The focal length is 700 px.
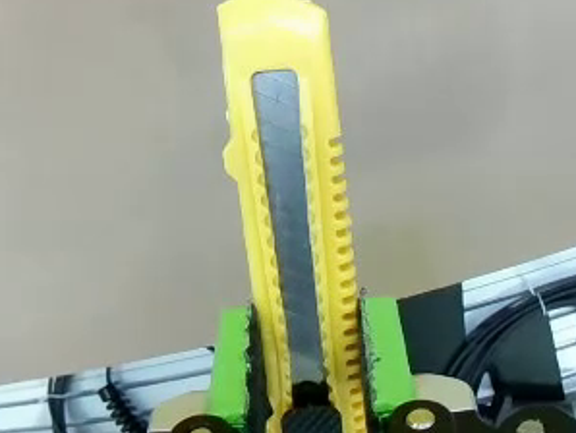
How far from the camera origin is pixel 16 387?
2.142ft

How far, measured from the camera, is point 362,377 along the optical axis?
145 mm

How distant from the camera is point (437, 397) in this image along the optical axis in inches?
4.64

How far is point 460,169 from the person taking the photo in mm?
418

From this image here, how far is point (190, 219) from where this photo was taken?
44.6cm

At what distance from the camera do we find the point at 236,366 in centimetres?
12.9

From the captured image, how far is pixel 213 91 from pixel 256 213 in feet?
1.000

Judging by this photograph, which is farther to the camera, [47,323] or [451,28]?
[47,323]

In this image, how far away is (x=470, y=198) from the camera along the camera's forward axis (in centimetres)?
42.0

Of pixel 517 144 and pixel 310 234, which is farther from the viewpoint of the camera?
pixel 517 144

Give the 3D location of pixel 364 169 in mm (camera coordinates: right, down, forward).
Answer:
(47, -28, 425)

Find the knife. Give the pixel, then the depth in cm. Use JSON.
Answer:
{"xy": [287, 167], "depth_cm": 13.2}

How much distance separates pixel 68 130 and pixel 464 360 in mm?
364

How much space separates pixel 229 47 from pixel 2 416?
0.648m

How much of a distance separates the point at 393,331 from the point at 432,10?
310mm

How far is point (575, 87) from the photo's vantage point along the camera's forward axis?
39.9 centimetres

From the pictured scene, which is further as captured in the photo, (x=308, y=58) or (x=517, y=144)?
(x=517, y=144)

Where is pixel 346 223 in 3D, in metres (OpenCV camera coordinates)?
(0.011, 0.001, 0.137)
